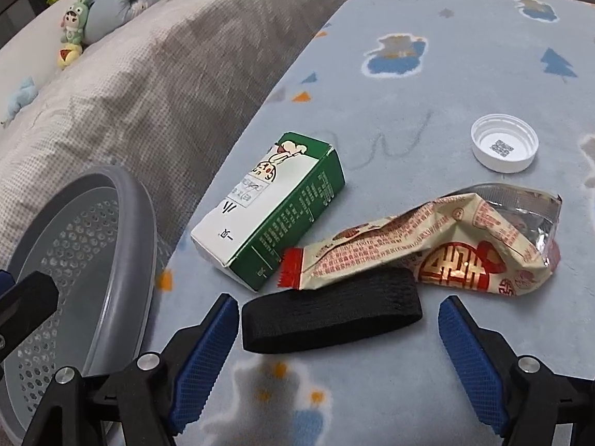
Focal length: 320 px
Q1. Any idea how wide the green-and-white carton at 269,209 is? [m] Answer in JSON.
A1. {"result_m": 0.04}

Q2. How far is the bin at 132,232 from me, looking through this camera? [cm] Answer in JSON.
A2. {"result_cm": 16}

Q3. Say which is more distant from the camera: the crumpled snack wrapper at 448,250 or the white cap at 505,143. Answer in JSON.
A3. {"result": "white cap"}

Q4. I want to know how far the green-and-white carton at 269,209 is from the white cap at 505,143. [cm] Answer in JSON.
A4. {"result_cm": 14}

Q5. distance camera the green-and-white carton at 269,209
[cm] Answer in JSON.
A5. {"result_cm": 14}

